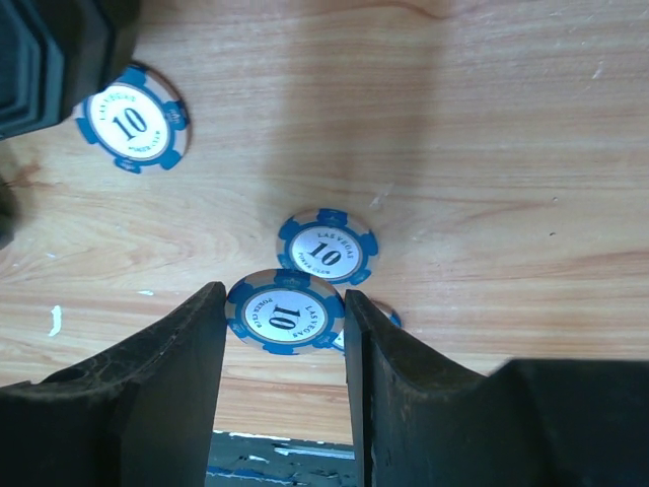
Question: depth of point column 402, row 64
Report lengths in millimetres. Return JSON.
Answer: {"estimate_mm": 122}

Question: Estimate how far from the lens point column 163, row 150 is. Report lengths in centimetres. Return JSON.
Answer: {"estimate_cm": 14.6}

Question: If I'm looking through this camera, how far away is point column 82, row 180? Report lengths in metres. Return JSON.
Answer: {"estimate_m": 0.162}

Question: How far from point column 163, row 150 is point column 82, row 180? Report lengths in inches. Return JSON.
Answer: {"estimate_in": 1.7}

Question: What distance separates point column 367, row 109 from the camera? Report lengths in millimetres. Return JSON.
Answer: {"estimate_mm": 131}

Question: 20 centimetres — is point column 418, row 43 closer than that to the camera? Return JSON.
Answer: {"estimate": true}

